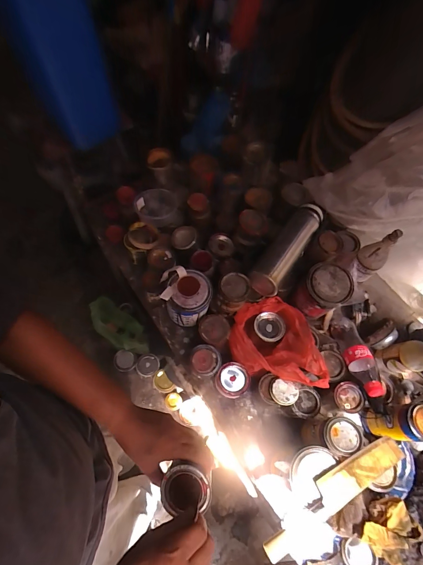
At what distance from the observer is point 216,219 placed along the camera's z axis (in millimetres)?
840

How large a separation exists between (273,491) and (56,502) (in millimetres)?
471

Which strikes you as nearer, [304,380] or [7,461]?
[7,461]

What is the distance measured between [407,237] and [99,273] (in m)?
1.379

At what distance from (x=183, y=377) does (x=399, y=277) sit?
2.790 ft

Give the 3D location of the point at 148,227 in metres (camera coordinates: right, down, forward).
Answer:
(-0.173, -0.142, 0.780)

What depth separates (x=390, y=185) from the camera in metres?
0.770

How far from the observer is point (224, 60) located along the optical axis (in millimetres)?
1193

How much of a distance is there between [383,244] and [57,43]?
93.1cm

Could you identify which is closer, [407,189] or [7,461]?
[7,461]

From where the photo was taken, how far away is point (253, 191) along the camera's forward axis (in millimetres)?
754

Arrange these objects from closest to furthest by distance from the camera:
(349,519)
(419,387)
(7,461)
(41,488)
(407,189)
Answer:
(7,461)
(41,488)
(349,519)
(419,387)
(407,189)

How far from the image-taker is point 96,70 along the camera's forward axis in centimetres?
79.7

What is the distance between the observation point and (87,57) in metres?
0.785

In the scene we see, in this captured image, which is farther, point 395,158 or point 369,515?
point 395,158

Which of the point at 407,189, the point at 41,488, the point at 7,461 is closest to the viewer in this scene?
the point at 7,461

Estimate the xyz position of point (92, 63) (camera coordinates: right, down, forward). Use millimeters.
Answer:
(-310, -553, 785)

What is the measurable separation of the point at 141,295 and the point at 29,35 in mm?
685

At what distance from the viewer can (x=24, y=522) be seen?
0.240 m

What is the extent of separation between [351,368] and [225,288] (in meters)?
0.338

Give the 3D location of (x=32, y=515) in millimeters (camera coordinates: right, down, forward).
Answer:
(-180, 234, 248)

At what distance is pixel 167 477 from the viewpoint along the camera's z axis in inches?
14.88

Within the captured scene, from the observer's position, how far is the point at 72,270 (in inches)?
62.86
